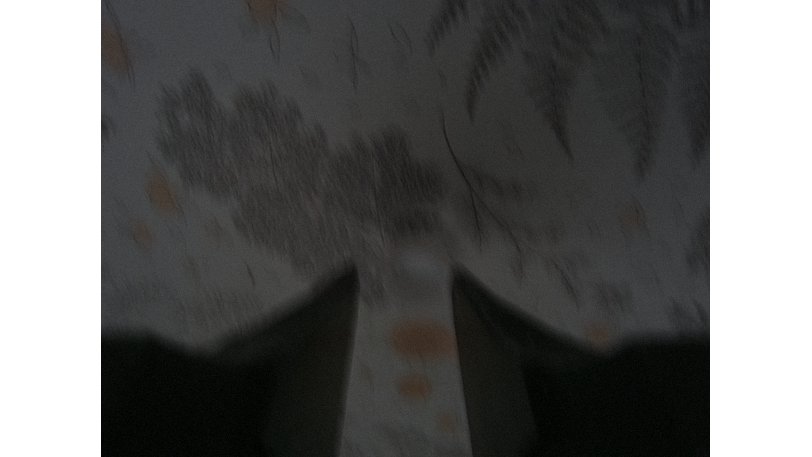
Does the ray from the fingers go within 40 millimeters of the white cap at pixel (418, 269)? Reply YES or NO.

YES

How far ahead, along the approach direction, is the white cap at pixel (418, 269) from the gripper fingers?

~15 millimeters

